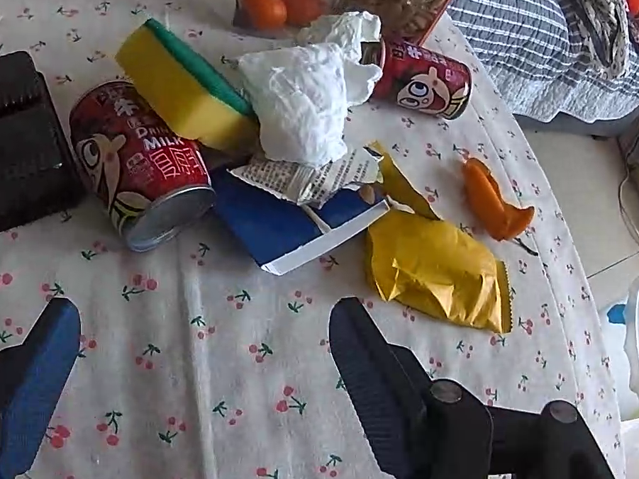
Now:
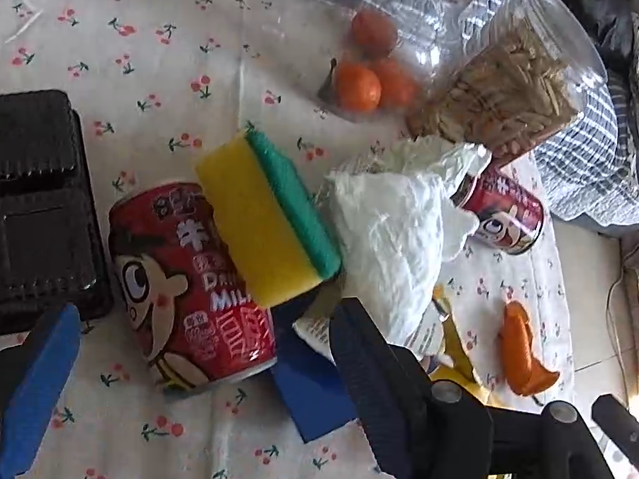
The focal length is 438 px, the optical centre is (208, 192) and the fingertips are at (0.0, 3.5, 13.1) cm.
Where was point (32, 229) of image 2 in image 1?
[11, 138]
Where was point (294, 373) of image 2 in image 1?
[246, 221]
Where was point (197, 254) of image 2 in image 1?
[130, 117]
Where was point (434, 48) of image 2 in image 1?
out of view
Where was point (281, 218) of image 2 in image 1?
[179, 68]
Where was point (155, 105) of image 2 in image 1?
[101, 57]
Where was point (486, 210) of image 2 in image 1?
[404, 75]
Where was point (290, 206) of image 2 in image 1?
[186, 60]
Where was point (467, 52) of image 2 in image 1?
out of view
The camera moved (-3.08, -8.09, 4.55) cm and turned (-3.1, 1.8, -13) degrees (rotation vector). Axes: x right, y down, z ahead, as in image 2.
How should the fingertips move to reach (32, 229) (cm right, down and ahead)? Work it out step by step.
Match in image 1: (11, 138)
Lens distortion: too large to triangulate
Depth ≈ 16.8 cm
Right of the camera ≈ -7.2 cm
Down from the camera ≈ 1.5 cm
From the fingertips = (right, down, depth) - fingertips = (-7.2, 1.5, 16.8) - (0.0, 3.5, 13.1) = (-7.2, -2.0, 3.7) cm
Between the fingers? no
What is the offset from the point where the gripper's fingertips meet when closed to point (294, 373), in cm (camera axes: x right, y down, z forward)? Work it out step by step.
Match in image 1: (246, 221)
Lens distortion: too large to triangulate
Depth ≈ 18.3 cm
Right of the camera ≈ 3.9 cm
Down from the camera ≈ 8.1 cm
From the fingertips = (right, down, depth) - fingertips = (3.9, 8.1, 18.3) - (0.0, 3.5, 13.1) = (3.9, 4.6, 5.2) cm
Between the fingers? no
